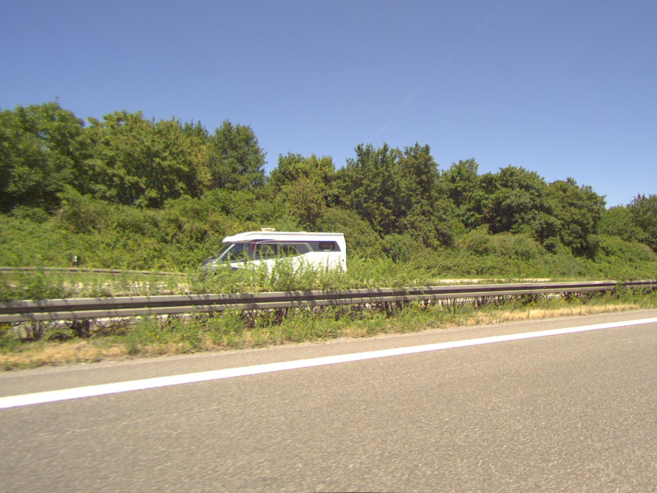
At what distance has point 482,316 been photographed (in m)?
9.07

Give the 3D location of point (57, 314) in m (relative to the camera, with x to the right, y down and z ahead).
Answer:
(-4.00, 0.97, 6.28)

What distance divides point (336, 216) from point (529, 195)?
26.9 m

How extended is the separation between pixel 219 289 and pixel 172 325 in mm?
1089

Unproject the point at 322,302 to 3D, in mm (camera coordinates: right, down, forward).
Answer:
(-109, 1144, 8525)

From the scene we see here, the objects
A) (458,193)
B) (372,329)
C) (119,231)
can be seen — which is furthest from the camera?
(458,193)

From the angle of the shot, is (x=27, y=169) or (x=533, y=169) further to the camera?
(x=533, y=169)

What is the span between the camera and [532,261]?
43.0 meters

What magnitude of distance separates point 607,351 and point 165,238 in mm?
27878

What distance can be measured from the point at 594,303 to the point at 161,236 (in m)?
26.3

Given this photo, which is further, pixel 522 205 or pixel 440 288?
pixel 522 205

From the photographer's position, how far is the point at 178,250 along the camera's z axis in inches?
1100

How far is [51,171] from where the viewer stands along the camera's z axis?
31868 mm

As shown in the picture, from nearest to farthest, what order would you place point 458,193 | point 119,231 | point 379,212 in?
point 119,231 < point 379,212 < point 458,193

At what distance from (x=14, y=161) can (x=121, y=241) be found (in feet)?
29.8

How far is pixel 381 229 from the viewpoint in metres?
38.6

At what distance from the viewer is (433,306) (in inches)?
351

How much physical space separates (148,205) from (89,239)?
7258 mm

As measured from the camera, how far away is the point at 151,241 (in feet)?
92.6

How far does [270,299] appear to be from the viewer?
307 inches

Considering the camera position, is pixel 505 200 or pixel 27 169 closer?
pixel 27 169

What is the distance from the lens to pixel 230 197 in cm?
3485

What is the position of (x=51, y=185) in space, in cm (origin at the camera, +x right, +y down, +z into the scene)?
(-1906, -406, 2933)
